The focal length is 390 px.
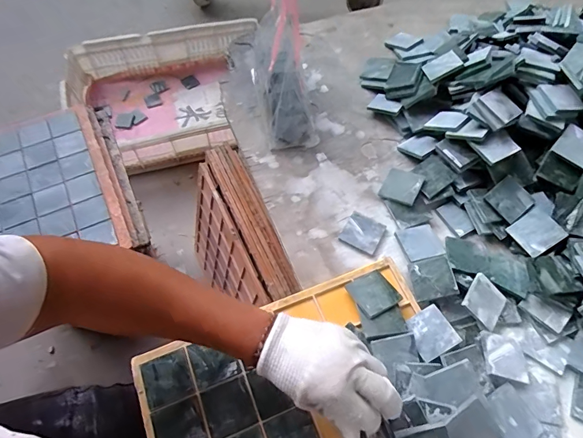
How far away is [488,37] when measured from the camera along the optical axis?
62.6 centimetres

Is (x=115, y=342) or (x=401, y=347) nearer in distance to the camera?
(x=401, y=347)

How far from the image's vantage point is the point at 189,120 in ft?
3.505

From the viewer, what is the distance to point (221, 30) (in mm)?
1052

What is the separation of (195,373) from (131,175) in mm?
744

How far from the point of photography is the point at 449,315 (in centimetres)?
46.1

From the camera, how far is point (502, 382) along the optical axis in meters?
0.415

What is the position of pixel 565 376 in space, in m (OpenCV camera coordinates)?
(0.303, 0.174, 0.429)

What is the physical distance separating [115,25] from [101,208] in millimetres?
812

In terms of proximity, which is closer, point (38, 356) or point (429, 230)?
point (429, 230)

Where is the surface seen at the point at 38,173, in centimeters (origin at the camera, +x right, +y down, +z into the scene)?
(-39.8, -7.2, 61.1)

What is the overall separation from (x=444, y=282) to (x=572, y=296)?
0.468ft

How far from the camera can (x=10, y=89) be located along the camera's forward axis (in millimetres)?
1237

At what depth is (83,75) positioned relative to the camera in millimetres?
1043

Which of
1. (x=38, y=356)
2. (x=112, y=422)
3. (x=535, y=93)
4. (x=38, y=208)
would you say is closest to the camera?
(x=112, y=422)

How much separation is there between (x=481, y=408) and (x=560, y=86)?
412 millimetres

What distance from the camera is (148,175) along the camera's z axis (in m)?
1.044

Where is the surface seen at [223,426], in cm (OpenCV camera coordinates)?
(-7.0, 21.2, 39.7)

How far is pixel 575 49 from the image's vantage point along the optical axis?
0.520 meters

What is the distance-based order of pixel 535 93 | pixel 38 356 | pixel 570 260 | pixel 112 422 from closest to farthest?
pixel 112 422, pixel 570 260, pixel 535 93, pixel 38 356

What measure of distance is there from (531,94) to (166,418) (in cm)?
58.6

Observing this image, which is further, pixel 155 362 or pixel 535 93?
pixel 535 93

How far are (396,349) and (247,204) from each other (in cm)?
36.2
